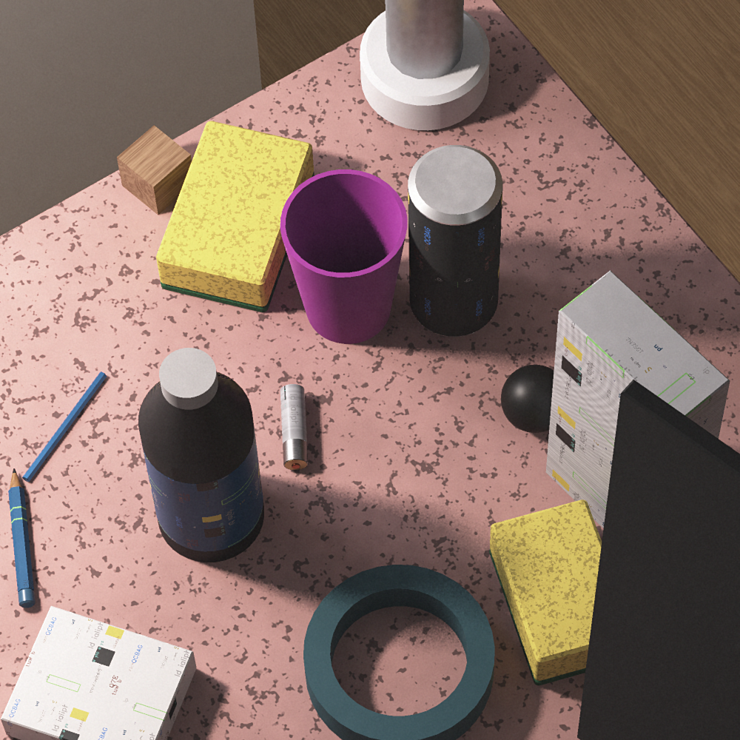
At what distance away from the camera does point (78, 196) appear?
1.661 m

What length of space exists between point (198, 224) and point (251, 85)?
71.6 centimetres

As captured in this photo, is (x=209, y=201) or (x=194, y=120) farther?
(x=194, y=120)

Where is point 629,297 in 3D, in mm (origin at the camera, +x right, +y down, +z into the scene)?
(135, -38, 1401)

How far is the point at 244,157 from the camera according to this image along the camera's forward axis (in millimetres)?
1630

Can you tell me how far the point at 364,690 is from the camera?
4.916 feet

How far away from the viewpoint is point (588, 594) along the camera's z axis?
148.5 cm

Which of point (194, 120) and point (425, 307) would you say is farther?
point (194, 120)

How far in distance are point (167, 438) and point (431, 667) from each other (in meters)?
0.206

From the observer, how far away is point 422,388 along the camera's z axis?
1.591m

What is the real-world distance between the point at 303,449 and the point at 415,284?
0.117 metres

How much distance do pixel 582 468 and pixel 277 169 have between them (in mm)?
274

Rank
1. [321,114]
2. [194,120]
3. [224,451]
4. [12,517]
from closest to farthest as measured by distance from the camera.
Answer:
[224,451] < [12,517] < [321,114] < [194,120]

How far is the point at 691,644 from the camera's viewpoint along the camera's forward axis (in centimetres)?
116.1

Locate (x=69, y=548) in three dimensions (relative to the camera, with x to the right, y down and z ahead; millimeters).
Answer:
(-172, 103, 1545)

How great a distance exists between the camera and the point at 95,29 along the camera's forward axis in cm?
211.3

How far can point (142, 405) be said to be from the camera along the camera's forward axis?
145.2 centimetres
